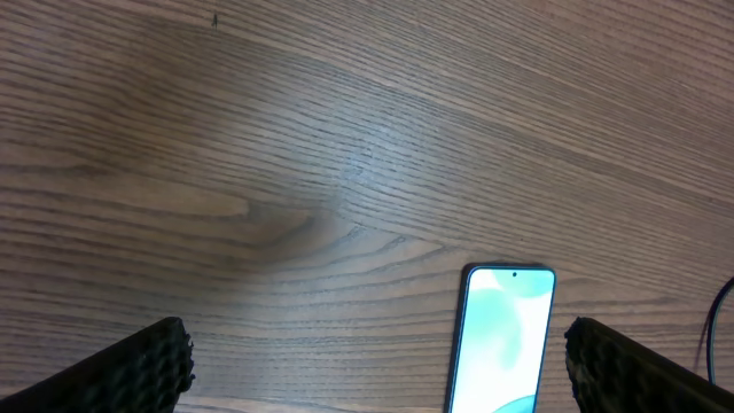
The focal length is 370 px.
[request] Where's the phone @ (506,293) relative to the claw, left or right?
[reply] right
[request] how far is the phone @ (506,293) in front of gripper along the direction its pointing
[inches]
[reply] 5.5 in
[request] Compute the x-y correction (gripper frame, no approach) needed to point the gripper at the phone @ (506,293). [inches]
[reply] right by 3.9 in, down by 3.9 in
